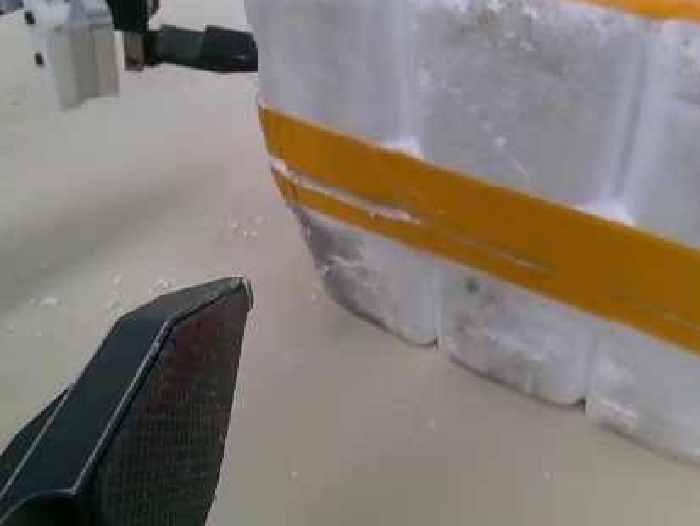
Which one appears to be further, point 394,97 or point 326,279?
point 326,279

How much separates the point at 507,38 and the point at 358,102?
0.239ft

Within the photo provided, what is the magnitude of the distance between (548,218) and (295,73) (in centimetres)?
11.6

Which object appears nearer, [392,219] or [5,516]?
[5,516]

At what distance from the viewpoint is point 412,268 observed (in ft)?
1.01

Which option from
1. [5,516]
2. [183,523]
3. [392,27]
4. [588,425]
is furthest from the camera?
[588,425]

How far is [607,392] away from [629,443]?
37mm

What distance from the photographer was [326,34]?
24.8 cm

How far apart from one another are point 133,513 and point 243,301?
0.132 ft

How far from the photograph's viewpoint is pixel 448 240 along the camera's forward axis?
280mm

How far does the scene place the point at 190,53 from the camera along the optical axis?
1.187 feet

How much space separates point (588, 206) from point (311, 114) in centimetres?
12.1

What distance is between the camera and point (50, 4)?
302 millimetres

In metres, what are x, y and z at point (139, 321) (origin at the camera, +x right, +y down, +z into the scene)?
(-0.024, 0.007, 0.078)

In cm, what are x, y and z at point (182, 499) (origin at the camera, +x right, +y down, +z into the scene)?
(-1.9, 2.7, 7.5)

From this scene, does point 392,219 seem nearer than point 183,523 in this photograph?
No

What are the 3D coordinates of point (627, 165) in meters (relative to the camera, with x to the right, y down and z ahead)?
(0.088, -0.031, 0.207)

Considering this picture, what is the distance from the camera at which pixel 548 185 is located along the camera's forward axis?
0.23m

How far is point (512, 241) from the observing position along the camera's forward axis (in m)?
0.26

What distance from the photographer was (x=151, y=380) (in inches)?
2.71

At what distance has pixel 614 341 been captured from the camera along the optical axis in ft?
0.86

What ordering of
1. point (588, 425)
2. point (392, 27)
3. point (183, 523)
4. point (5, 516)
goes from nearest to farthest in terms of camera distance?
1. point (5, 516)
2. point (183, 523)
3. point (392, 27)
4. point (588, 425)

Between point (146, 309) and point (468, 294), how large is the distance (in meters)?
0.23
